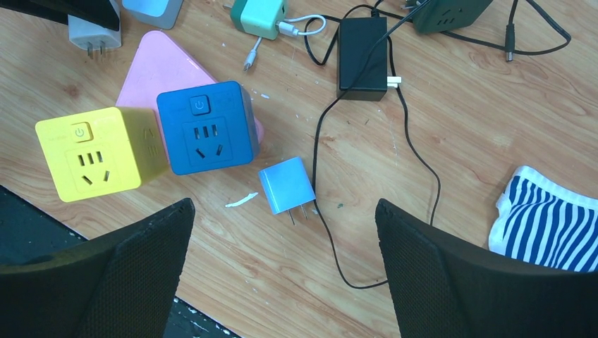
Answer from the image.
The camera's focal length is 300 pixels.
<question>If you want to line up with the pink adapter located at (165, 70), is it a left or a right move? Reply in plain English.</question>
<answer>To reach the pink adapter located at (165, 70), the hand has to go left.</answer>
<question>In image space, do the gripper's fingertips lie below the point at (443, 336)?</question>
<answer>No.</answer>
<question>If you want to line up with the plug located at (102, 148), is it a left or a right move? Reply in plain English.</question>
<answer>To reach the plug located at (102, 148), the hand has to go left.</answer>
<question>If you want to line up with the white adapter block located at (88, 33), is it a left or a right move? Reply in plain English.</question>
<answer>To reach the white adapter block located at (88, 33), the hand has to go left.</answer>
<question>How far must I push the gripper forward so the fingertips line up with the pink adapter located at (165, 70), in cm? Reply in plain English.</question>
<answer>Measured along the approach axis, the fingertips are short of the pink adapter located at (165, 70) by 15.3 centimeters.</answer>
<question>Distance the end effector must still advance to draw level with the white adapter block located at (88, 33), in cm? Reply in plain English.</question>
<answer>The gripper's remaining advance to be level with the white adapter block located at (88, 33) is 20.0 centimeters.</answer>
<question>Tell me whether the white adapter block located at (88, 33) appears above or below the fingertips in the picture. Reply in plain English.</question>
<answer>In the picture, the white adapter block located at (88, 33) is above the fingertips.</answer>
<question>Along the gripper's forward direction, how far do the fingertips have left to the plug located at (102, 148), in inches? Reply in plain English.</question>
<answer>Along the tool axis, the plug located at (102, 148) sits beyond the tool tip by 2.5 inches.</answer>
